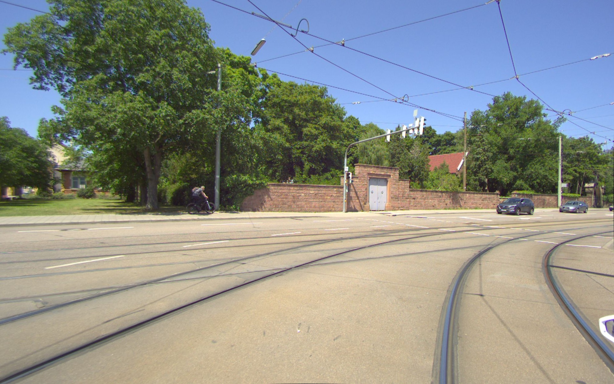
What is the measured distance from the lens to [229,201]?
73.6ft

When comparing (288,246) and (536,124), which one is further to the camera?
(536,124)

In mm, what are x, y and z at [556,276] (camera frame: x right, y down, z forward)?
(4811, 1535, 6120)

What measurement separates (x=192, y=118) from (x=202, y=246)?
11.8 meters

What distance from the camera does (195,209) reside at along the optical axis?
19248mm

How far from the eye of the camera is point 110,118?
1691cm

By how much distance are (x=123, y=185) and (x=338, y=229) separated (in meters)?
26.4

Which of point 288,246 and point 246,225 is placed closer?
point 288,246

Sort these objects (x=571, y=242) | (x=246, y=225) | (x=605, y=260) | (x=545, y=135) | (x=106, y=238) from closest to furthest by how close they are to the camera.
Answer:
1. (x=605, y=260)
2. (x=106, y=238)
3. (x=571, y=242)
4. (x=246, y=225)
5. (x=545, y=135)

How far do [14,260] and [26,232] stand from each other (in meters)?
5.07

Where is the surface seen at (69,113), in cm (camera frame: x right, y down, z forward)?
(-1178, -380, 1545)

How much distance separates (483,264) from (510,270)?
568 millimetres

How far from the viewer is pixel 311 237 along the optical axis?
1108 centimetres

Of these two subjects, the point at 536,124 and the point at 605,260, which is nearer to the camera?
the point at 605,260

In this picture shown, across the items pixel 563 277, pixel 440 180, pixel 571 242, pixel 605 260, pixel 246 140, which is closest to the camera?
pixel 563 277

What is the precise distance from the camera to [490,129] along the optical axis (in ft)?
189

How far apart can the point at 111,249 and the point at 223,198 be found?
15034 mm

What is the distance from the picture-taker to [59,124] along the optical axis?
19264 mm

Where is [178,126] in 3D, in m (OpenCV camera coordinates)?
(-7.95, -3.93, 19.12)

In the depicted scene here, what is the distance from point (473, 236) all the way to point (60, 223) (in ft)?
57.7

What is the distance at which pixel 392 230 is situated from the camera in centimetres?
1389

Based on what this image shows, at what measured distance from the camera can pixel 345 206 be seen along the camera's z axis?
26395 mm

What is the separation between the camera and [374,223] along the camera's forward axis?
16515mm
